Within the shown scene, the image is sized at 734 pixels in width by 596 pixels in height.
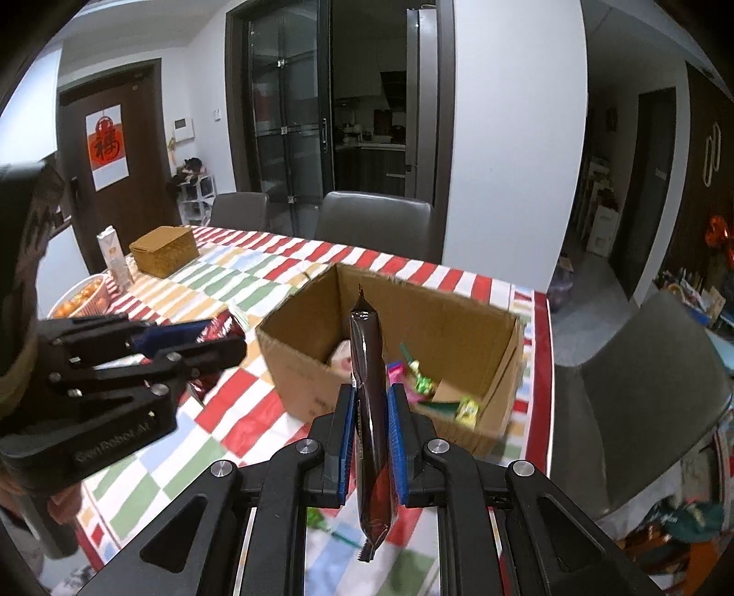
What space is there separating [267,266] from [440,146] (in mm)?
988

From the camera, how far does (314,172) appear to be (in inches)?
64.34

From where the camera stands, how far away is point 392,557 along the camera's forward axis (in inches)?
8.09

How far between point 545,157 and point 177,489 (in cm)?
150.3

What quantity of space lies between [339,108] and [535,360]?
4129mm

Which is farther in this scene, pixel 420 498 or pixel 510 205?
pixel 510 205

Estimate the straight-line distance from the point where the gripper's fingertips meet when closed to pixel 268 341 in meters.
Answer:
0.148

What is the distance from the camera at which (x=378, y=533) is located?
0.291 feet

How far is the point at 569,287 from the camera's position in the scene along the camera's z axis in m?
1.536

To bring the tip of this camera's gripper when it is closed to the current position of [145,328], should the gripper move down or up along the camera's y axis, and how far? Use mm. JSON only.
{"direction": "up", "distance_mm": 29}

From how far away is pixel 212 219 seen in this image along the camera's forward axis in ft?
3.274

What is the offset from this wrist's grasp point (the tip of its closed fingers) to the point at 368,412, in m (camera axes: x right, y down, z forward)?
(-0.002, 0.003, -0.019)

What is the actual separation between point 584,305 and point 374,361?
2349mm

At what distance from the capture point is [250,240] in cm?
80.7

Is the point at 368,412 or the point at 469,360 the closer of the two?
the point at 368,412

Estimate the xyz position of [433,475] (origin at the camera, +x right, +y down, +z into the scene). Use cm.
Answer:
(1.7, 4.3, 6.7)

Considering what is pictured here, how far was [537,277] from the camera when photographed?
125.9cm

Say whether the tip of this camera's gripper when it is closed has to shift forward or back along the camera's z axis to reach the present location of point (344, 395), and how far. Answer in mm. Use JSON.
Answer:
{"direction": "back", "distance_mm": 22}

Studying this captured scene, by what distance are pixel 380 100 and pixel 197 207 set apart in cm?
271.2

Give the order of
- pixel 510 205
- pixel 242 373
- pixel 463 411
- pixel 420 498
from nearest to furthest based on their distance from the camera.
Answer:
pixel 420 498, pixel 463 411, pixel 242 373, pixel 510 205

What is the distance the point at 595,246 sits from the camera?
98.10 inches

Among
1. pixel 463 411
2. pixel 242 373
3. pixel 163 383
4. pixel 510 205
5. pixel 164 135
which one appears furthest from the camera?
pixel 164 135

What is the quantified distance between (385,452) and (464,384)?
10.86 inches

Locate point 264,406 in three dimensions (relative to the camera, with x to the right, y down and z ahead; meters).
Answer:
(-0.147, 0.125, 0.355)

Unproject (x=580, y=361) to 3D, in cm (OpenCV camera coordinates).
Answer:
(124.3, 27.5, 133.0)

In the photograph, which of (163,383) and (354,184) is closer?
(163,383)

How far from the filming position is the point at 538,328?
1.538 ft
